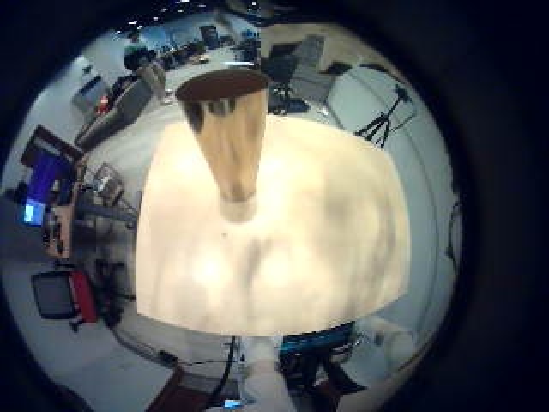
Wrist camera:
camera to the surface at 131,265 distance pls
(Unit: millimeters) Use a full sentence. The camera sees the surface at 131,265 at a depth of 1116 millimeters.
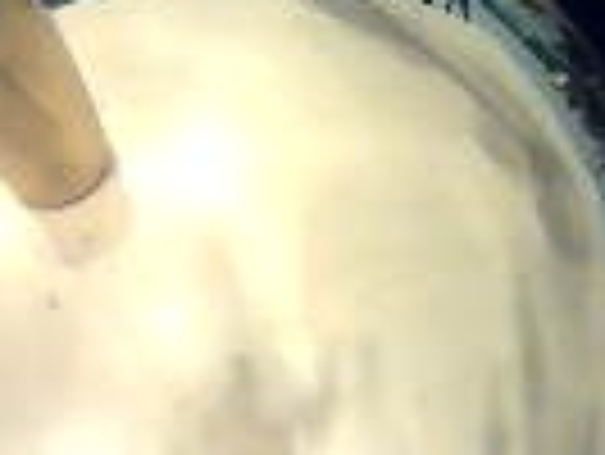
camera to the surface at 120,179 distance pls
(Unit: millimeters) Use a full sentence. The camera sees the surface at 120,179 at a depth of 308 millimeters.
